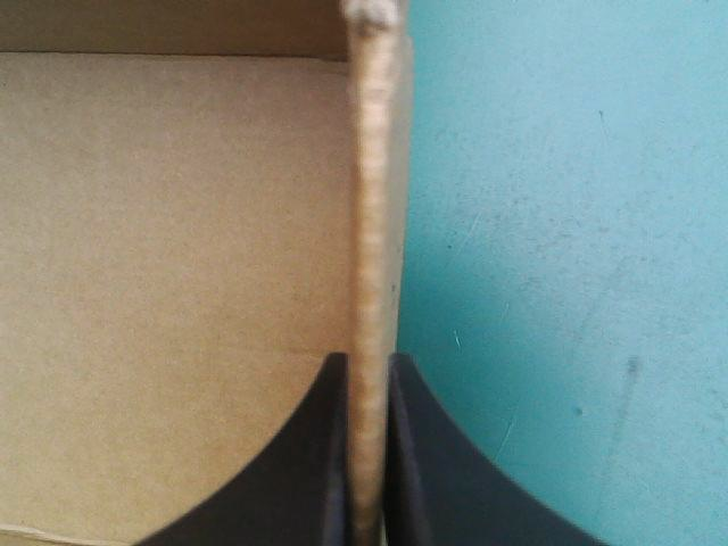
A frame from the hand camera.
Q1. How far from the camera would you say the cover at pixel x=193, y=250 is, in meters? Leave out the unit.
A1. 0.183

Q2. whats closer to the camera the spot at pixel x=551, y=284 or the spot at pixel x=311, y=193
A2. spot at pixel x=311, y=193

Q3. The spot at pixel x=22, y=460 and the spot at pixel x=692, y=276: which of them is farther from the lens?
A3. spot at pixel x=692, y=276

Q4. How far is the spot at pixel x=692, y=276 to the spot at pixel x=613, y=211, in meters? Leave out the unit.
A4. 0.053

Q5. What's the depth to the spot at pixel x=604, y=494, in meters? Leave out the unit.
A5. 0.301

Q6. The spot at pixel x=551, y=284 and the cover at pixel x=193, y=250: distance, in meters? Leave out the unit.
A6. 0.217

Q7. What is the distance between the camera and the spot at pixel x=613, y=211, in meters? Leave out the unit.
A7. 0.320

